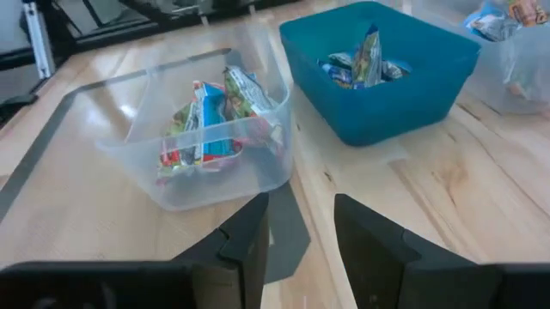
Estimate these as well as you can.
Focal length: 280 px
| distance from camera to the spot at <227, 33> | 551 millimetres |
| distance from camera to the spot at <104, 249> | 228 millimetres |
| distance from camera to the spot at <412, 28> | 294 millimetres |
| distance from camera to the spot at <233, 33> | 545 millimetres |
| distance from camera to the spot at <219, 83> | 392 millimetres |
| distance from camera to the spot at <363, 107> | 223 millimetres |
